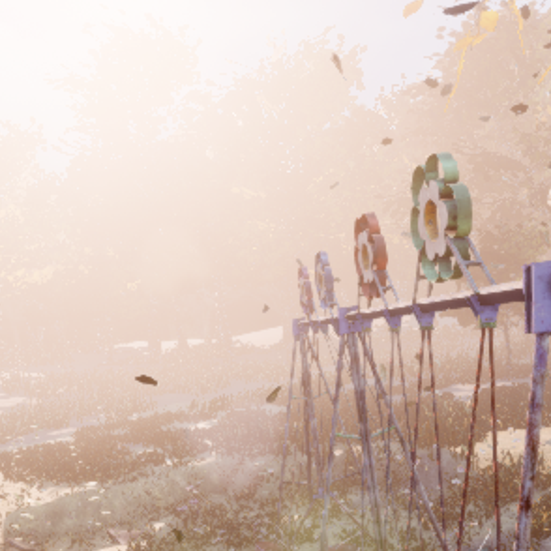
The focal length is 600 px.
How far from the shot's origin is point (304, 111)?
6973 centimetres

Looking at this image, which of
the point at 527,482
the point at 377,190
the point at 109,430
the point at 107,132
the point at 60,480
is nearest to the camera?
the point at 527,482

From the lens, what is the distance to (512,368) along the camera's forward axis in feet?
125

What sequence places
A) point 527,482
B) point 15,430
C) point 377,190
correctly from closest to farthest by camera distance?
point 527,482, point 15,430, point 377,190

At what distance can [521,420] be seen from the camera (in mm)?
23337

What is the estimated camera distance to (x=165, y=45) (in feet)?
239

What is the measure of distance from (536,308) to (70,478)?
22652 millimetres

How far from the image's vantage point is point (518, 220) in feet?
161

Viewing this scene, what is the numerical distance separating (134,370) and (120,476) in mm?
41218

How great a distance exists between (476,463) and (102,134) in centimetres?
6768

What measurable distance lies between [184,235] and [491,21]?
150ft

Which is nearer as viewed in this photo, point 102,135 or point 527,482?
point 527,482

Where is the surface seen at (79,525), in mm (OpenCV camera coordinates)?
(-6712, 8549, 19034)

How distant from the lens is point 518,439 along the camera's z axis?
2028 cm

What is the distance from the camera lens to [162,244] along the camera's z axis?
6230 centimetres

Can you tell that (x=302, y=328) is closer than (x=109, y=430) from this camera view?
Yes

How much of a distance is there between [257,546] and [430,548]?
479cm

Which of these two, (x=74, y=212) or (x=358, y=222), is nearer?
(x=358, y=222)

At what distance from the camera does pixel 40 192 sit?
6687 cm

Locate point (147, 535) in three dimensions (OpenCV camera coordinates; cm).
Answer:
(-415, 835, 1815)

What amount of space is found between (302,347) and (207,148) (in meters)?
57.4

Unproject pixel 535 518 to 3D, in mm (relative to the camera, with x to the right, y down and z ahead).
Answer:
(6412, 6157, 15477)

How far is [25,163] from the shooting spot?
63.4 m
